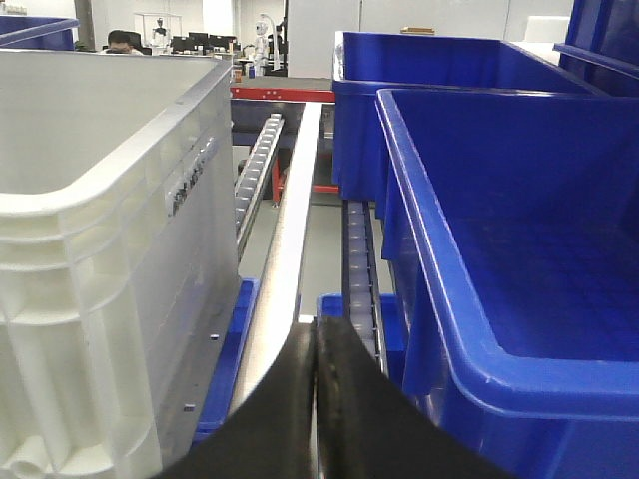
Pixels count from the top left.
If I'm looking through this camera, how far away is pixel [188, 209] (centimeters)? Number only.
31.8
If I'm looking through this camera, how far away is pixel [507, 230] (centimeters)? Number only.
65.1
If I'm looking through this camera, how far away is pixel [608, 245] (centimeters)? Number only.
62.1
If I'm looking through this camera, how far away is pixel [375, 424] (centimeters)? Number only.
8.3
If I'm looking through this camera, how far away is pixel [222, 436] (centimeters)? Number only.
7.4
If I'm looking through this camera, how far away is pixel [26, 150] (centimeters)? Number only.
45.3
